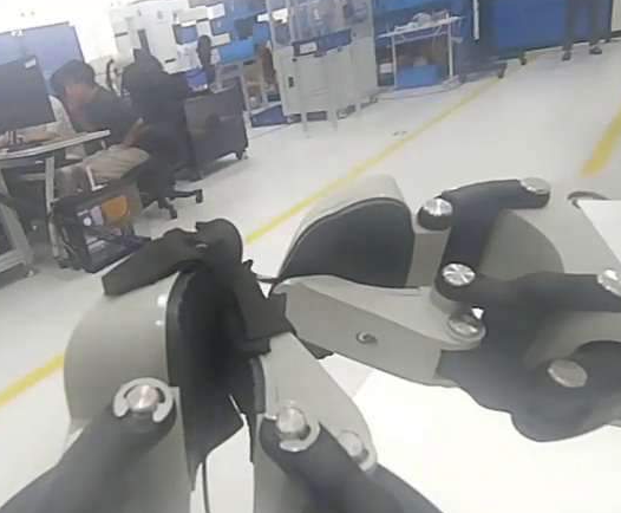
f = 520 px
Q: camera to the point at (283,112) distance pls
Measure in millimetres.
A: Looks like 5480 mm.
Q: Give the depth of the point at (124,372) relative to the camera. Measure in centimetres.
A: Estimated at 10.3 cm.
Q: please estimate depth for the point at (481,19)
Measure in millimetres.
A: I'd estimate 6011 mm.
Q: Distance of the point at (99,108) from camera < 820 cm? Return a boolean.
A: True
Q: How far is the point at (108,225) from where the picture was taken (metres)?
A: The point at (108,225) sits about 3.019 m away.
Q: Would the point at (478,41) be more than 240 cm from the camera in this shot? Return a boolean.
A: True
